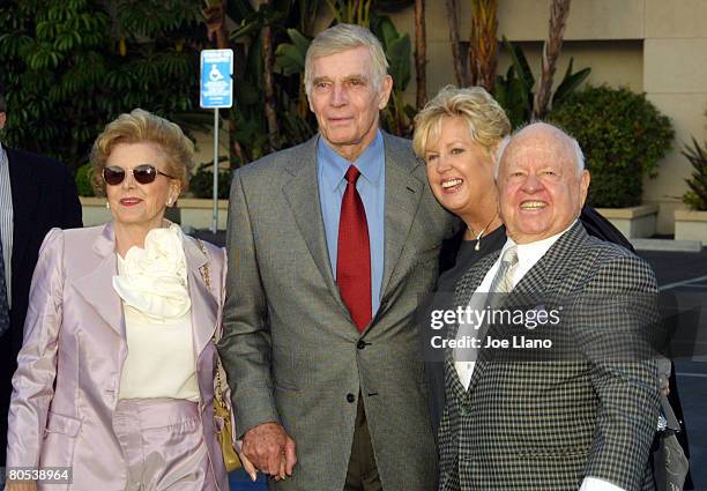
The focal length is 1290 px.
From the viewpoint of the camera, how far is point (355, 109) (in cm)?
419

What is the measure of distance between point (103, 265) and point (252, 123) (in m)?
18.0

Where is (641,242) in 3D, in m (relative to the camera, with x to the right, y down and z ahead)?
(4.38, -0.05, 19.67)

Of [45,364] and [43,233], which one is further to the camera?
[43,233]

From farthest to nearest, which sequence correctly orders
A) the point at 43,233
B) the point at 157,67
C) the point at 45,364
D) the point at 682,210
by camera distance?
the point at 157,67 → the point at 682,210 → the point at 43,233 → the point at 45,364

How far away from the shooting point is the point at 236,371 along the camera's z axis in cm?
418

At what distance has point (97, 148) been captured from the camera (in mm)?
4207

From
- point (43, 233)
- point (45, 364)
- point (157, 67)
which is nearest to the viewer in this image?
point (45, 364)

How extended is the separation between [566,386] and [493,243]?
0.98 m

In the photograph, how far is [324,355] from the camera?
4.09 meters

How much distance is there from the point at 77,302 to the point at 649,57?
1847cm

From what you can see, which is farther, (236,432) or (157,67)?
(157,67)

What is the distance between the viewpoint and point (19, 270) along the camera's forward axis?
519cm

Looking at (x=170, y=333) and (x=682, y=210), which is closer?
(x=170, y=333)

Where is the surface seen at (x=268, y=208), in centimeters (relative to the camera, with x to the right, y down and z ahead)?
(-28, -12, 427)

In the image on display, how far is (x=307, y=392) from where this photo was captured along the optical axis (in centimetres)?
413

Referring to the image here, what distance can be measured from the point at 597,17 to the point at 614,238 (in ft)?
60.5

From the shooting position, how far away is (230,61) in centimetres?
1961

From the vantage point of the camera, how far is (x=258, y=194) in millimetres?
4289

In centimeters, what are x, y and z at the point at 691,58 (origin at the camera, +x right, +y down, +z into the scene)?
(548, -303, 2098)

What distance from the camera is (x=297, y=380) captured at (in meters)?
4.15

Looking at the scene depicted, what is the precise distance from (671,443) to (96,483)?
171cm

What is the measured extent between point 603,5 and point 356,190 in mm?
18136
